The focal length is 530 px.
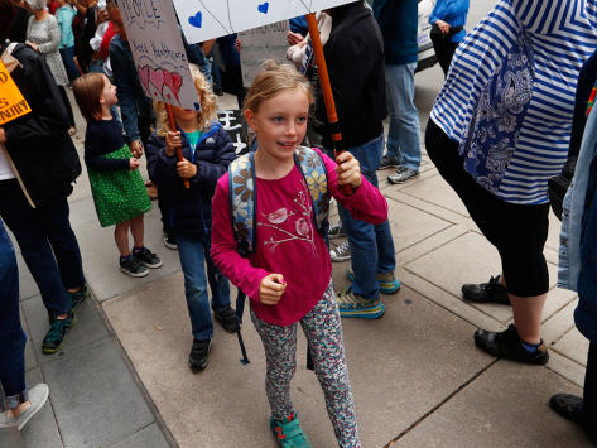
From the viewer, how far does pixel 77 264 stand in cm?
359

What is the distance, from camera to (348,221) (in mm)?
3158

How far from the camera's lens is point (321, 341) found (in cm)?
226

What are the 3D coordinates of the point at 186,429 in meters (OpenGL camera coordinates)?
(-0.57, -1.00, -2.76)

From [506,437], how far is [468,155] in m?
1.27

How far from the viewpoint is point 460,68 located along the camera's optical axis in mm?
2492

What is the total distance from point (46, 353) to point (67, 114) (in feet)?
4.92

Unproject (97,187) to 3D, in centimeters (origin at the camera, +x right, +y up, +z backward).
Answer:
(-139, 26, -357)

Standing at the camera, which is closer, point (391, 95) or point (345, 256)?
point (345, 256)

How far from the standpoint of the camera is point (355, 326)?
132 inches

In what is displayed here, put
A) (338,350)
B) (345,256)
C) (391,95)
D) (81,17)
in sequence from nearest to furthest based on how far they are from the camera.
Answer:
(338,350)
(345,256)
(391,95)
(81,17)

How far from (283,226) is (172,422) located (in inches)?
53.1

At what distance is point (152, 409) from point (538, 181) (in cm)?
221

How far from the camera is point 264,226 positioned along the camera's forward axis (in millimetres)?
2090

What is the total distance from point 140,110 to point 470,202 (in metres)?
2.88

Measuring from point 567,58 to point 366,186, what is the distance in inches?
37.8

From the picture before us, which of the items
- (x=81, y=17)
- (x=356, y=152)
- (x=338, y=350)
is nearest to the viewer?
(x=338, y=350)

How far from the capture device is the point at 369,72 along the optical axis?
10.3 feet

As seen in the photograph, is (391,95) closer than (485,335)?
No

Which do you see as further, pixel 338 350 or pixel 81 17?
pixel 81 17

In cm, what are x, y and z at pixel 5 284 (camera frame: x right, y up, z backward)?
(-135, -27, -240)

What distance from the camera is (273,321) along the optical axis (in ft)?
7.11

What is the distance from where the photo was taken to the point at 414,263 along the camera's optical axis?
3.96m
